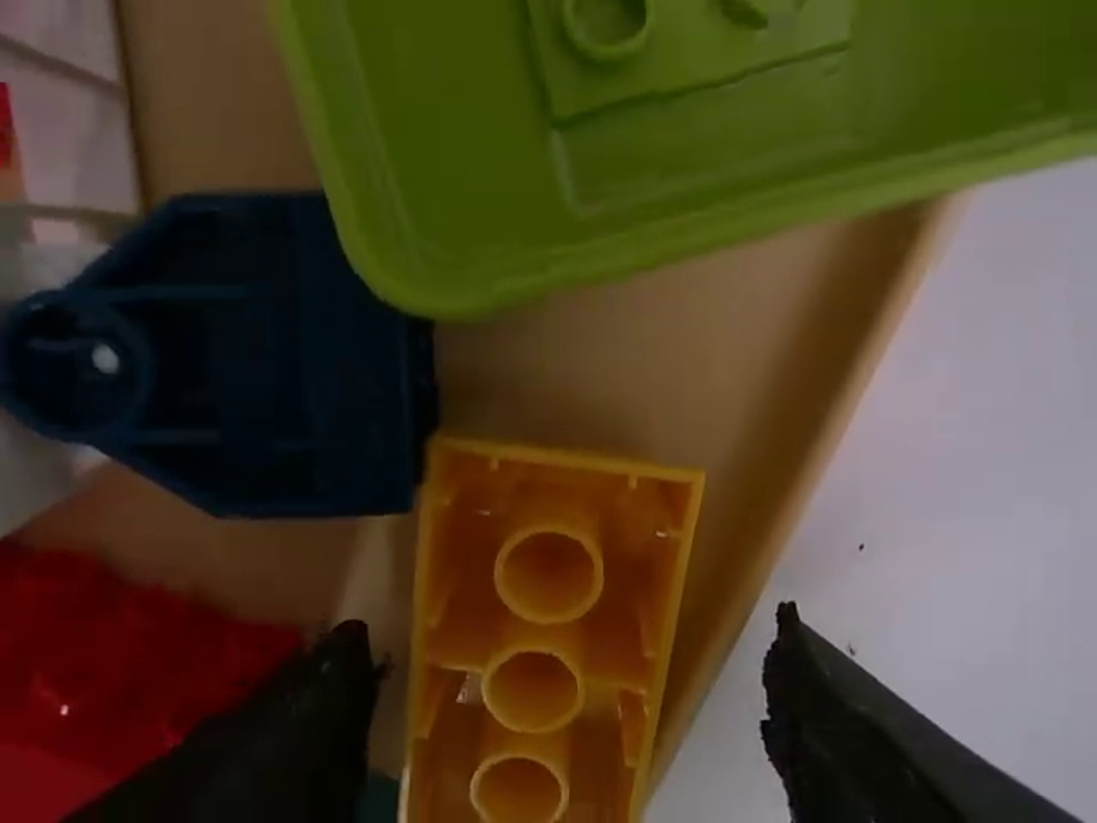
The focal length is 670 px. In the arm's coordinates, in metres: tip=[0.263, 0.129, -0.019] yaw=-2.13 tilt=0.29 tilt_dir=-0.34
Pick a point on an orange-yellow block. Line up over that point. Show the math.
Orange-yellow block: pixel (552, 592)
Going straight down, the gripper lands at: (566, 660)
Error right in the picture ≈ -0.001 m
Error up in the picture ≈ 0.017 m
Picture right, in the arm's axes = (cos(yaw), sin(yaw)) = (cos(-2.13), sin(-2.13)) = (-0.531, -0.848)
Picture up, in the arm's axes = (-sin(yaw), cos(yaw)) = (0.848, -0.531)
Move = error right × picture right + error up × picture up = -0.001 × (-0.531, -0.848) + 0.017 × (0.848, -0.531) = (0.015, -0.008) m
Target = tip + move = (0.263, 0.129) + (0.015, -0.008) = (0.278, 0.121) m
Length of the move = √(0.015² + (-0.008)²) = 0.017 m
Lined up before the move (within 0.02 m)? 0.017 < 0.02, so yes
